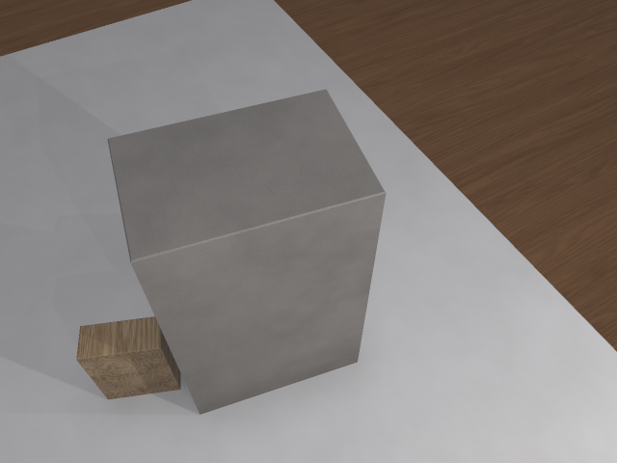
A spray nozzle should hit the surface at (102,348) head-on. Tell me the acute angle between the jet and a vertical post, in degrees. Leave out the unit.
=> 0
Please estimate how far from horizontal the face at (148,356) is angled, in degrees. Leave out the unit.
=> 90
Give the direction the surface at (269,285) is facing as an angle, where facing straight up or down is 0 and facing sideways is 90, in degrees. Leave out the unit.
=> 90
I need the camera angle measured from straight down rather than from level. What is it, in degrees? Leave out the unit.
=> 37
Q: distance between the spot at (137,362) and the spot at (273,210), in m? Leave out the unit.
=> 0.18
